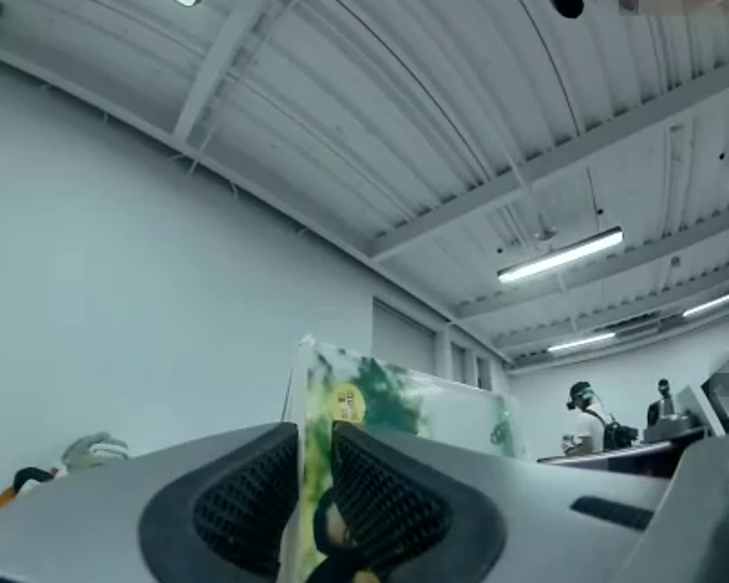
Prompt: In this image, which is closer: the surface at [536, 134] or the surface at [402, 57]?
[A] the surface at [402, 57] [B] the surface at [536, 134]
Response: A

Prompt: In this image, which is closer: the surface at [498, 239] or the surface at [442, 133]?
[A] the surface at [498, 239] [B] the surface at [442, 133]
Response: B

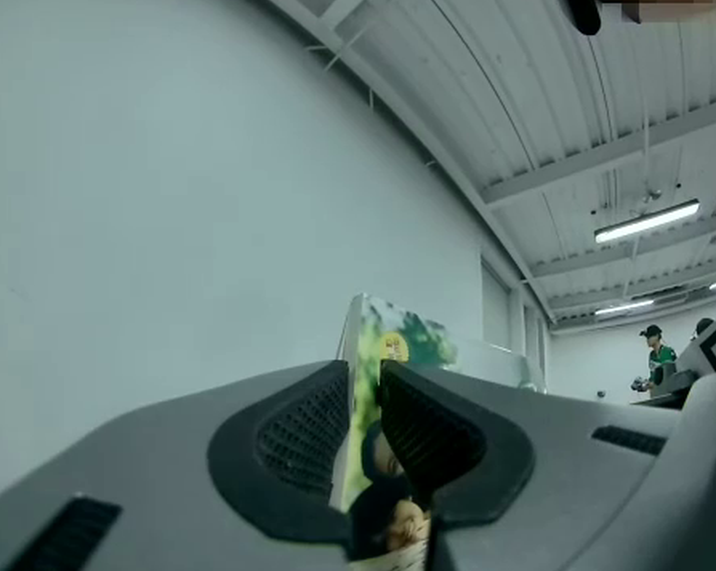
Prompt: In this image, which is closer: the surface at [181, 223] or the surface at [543, 75]?
[A] the surface at [543, 75] [B] the surface at [181, 223]
Response: B

Prompt: In this image, which is closer: the surface at [269, 167] or the surface at [160, 211]?
[A] the surface at [160, 211] [B] the surface at [269, 167]
Response: A

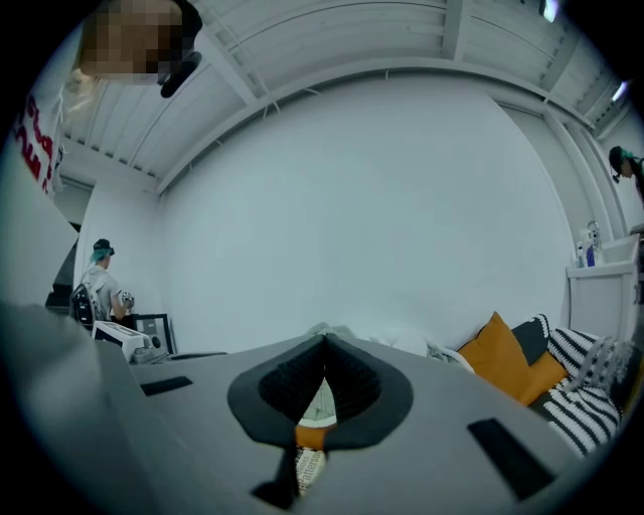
Prompt: In this image, which is closer: the surface at [264, 269] or the surface at [385, 333]?
[A] the surface at [264, 269] [B] the surface at [385, 333]
Response: B

Prompt: In this image, which is closer: the surface at [359, 240] or the surface at [202, 144]?
[A] the surface at [202, 144] [B] the surface at [359, 240]
Response: B

